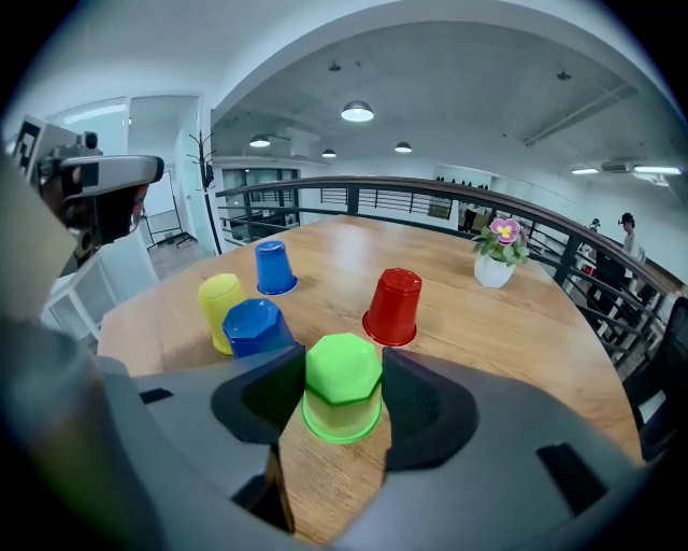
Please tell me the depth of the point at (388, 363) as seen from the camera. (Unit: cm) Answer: 8.1 centimeters
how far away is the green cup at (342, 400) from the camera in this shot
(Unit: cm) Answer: 7.3 centimeters
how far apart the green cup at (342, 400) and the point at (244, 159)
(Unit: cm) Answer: 610.7 centimeters
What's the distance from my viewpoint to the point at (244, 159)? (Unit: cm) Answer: 401.4 centimeters
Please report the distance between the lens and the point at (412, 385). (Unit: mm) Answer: 60 millimeters
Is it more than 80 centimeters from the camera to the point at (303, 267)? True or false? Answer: false
